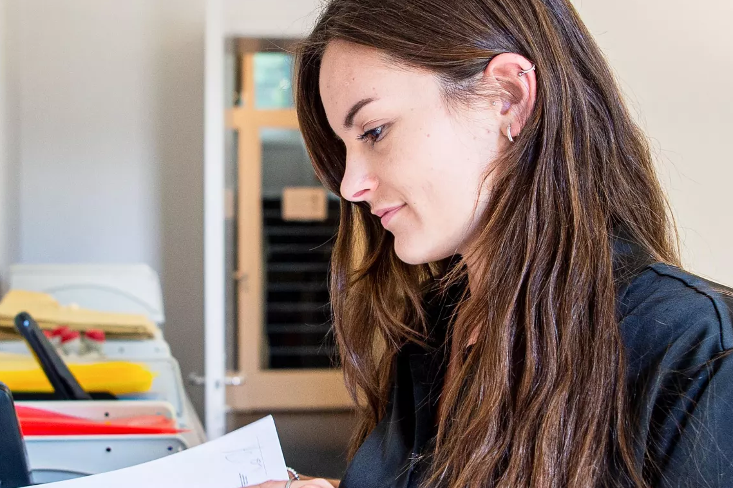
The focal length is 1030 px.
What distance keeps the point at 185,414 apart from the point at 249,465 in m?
0.74

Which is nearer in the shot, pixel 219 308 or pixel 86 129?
pixel 219 308

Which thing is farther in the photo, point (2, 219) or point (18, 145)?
point (18, 145)

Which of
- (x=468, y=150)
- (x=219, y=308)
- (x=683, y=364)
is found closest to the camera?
(x=683, y=364)

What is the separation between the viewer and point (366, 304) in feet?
4.28

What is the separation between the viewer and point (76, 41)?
3822mm

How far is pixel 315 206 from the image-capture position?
4.46 meters

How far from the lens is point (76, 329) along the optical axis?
2.13 m

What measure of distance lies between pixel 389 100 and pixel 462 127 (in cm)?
7

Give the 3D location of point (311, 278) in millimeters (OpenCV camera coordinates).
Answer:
(-239, 148, 4409)

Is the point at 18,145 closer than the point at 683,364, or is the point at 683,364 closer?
the point at 683,364

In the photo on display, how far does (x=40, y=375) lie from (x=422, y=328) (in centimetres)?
71

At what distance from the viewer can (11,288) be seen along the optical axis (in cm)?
297

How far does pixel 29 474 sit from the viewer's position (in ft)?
3.25

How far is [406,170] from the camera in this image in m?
1.02

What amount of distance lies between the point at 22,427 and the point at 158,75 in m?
2.83

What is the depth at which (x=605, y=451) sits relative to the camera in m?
0.88

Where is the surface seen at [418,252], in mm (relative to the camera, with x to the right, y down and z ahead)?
(50, 10, 1054)

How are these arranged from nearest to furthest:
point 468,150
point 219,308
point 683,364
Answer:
point 683,364, point 468,150, point 219,308

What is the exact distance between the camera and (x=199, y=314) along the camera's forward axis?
396cm

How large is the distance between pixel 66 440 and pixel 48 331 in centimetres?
94

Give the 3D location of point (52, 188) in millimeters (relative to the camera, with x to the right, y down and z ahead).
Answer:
(-1179, -209, 3798)

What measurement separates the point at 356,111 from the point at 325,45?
0.12 m
